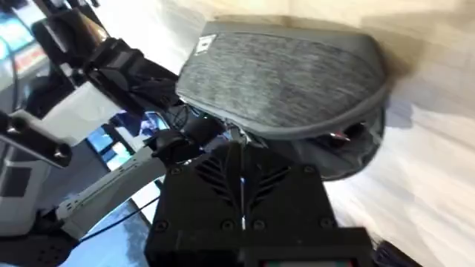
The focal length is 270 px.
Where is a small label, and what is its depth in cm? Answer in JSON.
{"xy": [205, 41], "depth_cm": 27.8}
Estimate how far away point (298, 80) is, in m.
0.190
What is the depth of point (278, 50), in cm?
20.9
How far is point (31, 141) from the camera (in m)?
0.329
